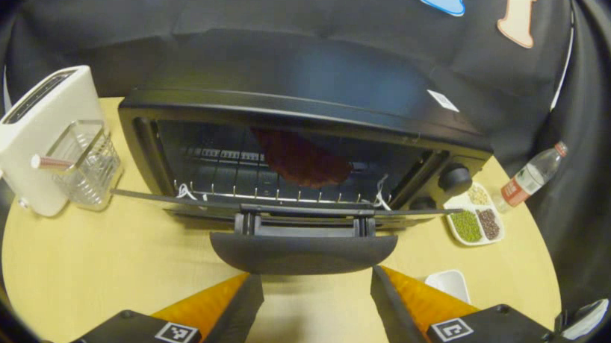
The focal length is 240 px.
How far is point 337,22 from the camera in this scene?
0.317 m

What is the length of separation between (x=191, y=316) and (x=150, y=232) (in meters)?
0.169

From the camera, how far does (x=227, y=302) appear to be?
99 mm

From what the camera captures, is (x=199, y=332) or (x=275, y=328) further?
(x=275, y=328)

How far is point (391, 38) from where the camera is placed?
1.113ft

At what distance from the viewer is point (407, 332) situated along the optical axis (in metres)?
0.069

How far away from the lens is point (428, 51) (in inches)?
14.05

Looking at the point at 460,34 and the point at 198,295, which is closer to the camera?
the point at 198,295

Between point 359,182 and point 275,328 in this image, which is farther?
point 359,182

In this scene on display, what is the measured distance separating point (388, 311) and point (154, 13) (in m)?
0.509

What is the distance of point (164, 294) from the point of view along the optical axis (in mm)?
165

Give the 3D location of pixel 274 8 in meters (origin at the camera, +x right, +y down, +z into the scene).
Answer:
(-0.051, -0.290, 0.290)

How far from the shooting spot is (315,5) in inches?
11.44

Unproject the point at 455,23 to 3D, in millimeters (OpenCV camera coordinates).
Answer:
(283, -319, 300)

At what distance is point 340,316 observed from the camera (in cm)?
18.5

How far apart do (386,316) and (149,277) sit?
0.208 m

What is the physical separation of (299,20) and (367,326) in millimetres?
469

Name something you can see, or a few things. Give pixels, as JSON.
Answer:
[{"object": "white toaster", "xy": [41, 132]}, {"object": "black electric oven", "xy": [310, 139]}, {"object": "clear glass container", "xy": [90, 163]}, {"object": "wire rack", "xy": [273, 195]}, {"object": "plastic bottle", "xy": [530, 178]}, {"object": "wooden table", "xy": [78, 266]}]
